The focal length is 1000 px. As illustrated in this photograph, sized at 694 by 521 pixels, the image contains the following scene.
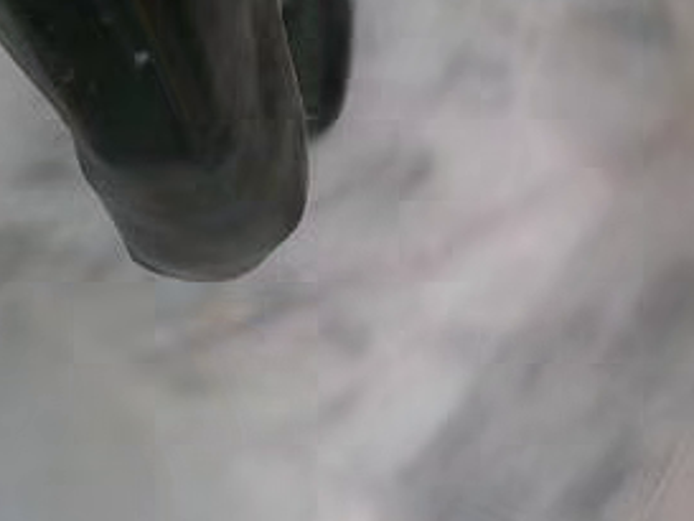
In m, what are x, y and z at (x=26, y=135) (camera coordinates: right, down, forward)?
(-0.192, -0.076, 0.639)

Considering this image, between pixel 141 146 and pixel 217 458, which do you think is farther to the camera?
pixel 217 458

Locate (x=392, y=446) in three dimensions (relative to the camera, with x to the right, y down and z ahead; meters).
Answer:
(0.030, 0.118, 0.645)

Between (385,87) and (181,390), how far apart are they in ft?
0.746

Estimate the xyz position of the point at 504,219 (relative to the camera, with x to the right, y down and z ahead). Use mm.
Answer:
(101, -26, 633)

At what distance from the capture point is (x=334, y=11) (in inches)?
24.57

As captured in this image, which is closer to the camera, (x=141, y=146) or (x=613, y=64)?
(x=141, y=146)

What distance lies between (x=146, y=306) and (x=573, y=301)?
26.8 centimetres

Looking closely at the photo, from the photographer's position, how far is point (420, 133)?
0.630m

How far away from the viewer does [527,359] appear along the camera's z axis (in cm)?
63.9

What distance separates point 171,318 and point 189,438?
0.076 m

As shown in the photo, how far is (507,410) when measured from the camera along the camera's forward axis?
64.1cm

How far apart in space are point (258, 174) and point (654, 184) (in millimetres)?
581

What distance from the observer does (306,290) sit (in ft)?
2.101

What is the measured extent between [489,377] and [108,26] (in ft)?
1.949

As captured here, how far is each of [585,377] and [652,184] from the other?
0.132 meters

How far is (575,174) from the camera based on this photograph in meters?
0.629

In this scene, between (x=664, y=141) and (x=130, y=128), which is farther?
(x=664, y=141)

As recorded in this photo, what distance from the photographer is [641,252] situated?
63.2cm

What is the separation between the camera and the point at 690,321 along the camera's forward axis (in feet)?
2.081

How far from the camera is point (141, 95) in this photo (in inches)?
2.64
